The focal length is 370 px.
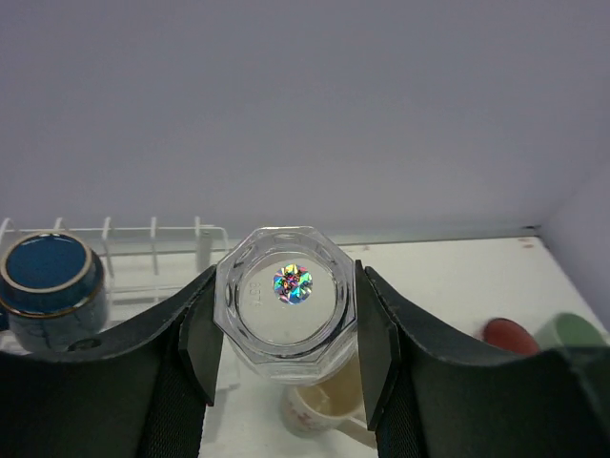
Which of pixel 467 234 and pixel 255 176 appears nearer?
pixel 255 176

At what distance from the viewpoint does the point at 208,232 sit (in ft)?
1.180

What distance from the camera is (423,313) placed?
0.354ft

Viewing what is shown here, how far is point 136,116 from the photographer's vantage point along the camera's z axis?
449 millimetres

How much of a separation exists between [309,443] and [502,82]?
56.2 cm

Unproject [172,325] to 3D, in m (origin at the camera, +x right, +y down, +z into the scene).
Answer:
(-0.038, 0.025, 0.101)

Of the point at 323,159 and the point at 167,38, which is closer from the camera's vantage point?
the point at 167,38

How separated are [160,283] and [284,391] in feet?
0.817

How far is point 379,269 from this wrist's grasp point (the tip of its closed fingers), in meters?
0.560

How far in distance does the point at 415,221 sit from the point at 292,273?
2.153 ft

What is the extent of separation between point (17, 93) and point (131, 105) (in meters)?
0.112

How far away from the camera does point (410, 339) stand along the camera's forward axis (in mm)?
87

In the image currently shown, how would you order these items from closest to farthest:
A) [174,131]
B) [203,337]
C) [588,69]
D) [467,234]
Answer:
1. [203,337]
2. [174,131]
3. [588,69]
4. [467,234]

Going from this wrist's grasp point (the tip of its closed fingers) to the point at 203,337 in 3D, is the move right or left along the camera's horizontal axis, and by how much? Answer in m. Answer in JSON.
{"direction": "left", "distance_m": 0.027}

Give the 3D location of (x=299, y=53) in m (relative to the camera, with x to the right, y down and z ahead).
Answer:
(-0.013, -0.207, 0.430)

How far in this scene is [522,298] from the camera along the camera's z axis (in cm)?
72.4

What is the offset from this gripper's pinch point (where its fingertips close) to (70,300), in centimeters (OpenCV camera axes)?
(-14.7, 1.9, 8.9)

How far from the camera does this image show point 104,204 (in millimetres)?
551

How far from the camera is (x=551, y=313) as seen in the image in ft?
2.347

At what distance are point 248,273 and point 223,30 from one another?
0.348 meters

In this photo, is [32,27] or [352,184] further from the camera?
[352,184]

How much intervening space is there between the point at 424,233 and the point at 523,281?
22.0cm

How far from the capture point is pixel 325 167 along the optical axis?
584 mm

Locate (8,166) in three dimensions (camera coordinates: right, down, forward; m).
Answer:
(-0.386, -0.083, 0.468)

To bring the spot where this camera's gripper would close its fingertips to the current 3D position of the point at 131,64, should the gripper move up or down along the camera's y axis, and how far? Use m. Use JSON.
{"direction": "up", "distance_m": 0.206}

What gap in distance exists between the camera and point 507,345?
1.730 feet

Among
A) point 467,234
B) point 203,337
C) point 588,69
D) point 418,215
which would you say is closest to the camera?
point 203,337
